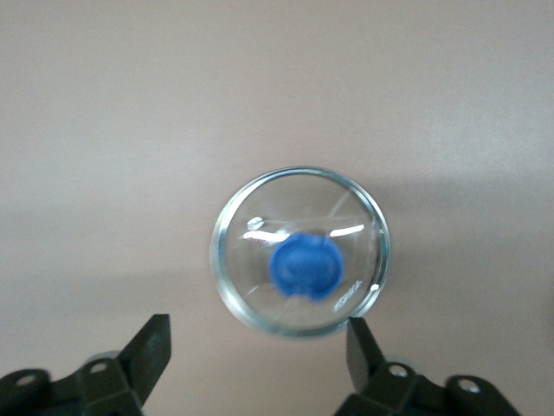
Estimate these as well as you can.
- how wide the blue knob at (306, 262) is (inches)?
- The width across the blue knob at (306, 262) works out to 2.4 in.
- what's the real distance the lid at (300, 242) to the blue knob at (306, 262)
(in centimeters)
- The vector from the lid at (300, 242) to the blue knob at (306, 262) has a length of 1.7 cm.
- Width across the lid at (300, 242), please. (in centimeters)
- The lid at (300, 242) is roughly 17.8 cm across.
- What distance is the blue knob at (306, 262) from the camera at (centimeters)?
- The camera sees the blue knob at (306, 262) at a depth of 28.0 cm.
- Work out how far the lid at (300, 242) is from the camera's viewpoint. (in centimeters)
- The camera is separated from the lid at (300, 242) by 28.1 cm.
